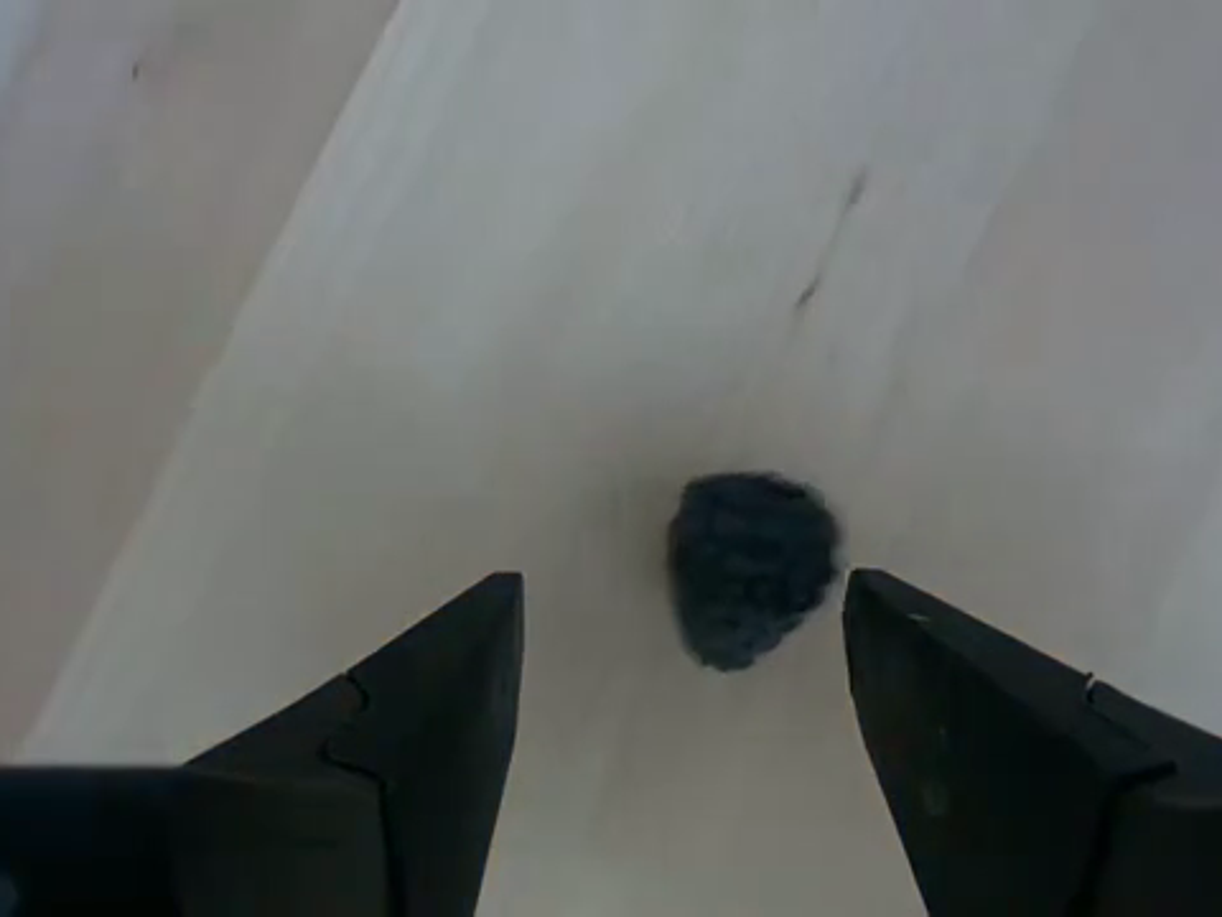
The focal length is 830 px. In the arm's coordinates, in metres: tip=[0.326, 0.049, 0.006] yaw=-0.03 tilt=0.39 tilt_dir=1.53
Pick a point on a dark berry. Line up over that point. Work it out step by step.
Dark berry: at (752, 566)
Going straight down, the gripper lands at: (662, 607)
Error right in the picture ≈ 0.011 m
Error up in the picture ≈ 0.006 m
Picture right, in the arm's axes = (cos(yaw), sin(yaw)) = (cos(-0.03), sin(-0.03)) = (1.000, -0.030)
Picture up, in the arm's axes = (-sin(yaw), cos(yaw)) = (0.030, 1.000)
Move = error right × picture right + error up × picture up = 0.011 × (1.000, -0.030) + 0.006 × (0.030, 1.000) = (0.011, 0.006) m
Goal = tip + move = (0.326, 0.049) + (0.011, 0.006) = (0.337, 0.055) m
Length of the move = √(0.011² + 0.006²) = 0.013 m
Lined up already (within 0.02 m)? 0.013 < 0.02, so yes
